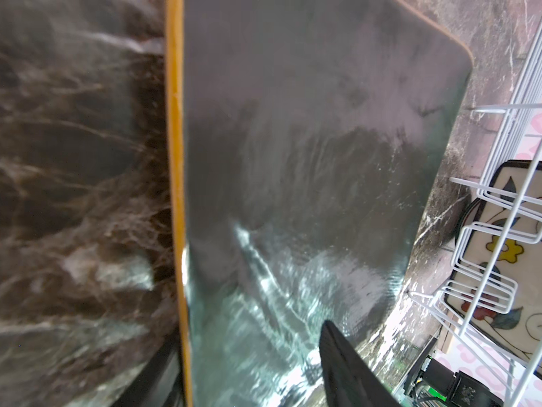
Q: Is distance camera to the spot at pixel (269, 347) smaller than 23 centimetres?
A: yes
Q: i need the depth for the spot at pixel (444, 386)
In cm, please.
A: 60.4 centimetres
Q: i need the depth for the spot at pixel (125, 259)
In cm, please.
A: 7.0 centimetres
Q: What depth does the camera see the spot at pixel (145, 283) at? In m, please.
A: 0.076 metres
